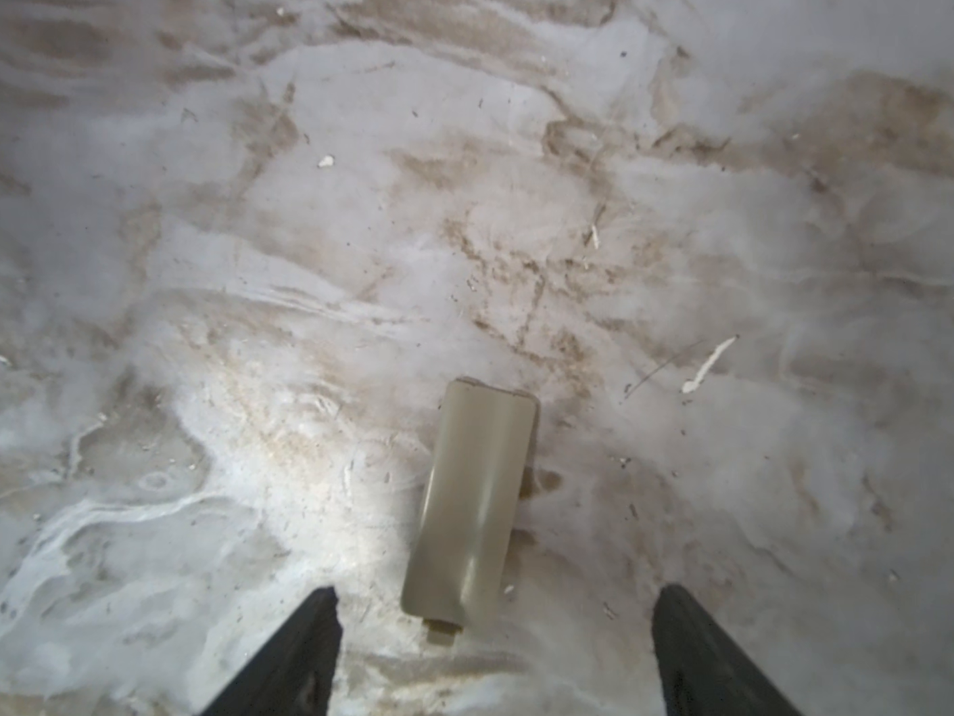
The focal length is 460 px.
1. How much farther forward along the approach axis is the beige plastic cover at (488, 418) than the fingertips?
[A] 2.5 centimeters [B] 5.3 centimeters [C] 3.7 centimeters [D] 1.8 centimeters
C
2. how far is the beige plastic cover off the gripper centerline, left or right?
Left 0.1 centimeters
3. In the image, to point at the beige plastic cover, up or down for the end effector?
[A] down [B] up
B
